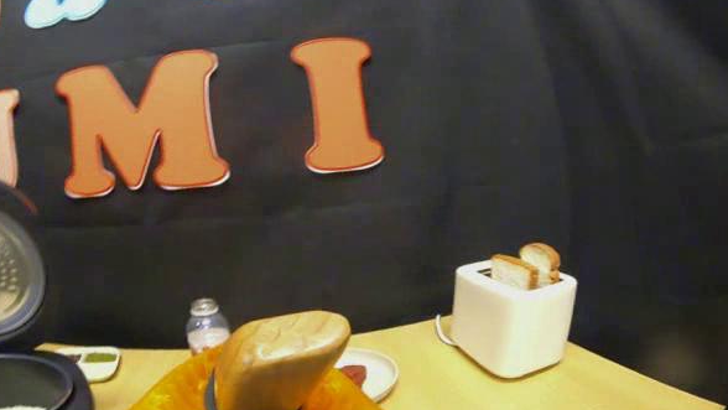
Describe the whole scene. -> A light wooden table stands in front of a black cloth backdrop with large orange letters on it. On the table are a white toaster holding slices of bread, a small clear jar, a plate with dark red food and a small dish with something green. A dark appliance with its lid raised is at the left edge, and a wooden object with something orange around it is in the foreground.
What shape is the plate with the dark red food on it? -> Round
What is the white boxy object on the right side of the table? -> A toaster
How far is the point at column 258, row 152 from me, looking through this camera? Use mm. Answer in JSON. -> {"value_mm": 725}
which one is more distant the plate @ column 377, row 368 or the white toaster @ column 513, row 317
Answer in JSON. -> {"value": "plate"}
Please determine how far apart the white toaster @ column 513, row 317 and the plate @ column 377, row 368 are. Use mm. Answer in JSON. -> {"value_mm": 231}
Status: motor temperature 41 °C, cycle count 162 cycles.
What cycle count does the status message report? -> The status message reports a cycle count of 162 cycles.
